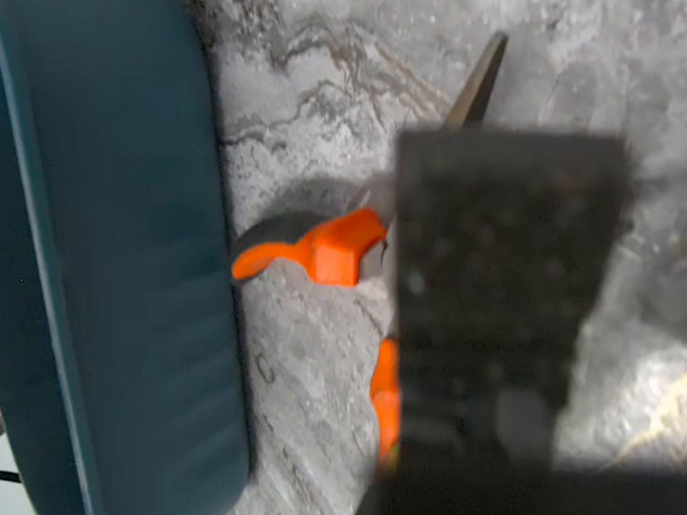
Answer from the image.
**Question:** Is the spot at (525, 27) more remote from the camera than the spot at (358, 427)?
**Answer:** nope

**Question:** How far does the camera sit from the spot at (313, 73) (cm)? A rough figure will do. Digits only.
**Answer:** 17

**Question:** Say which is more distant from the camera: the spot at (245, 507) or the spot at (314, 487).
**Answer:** spot at (245, 507)

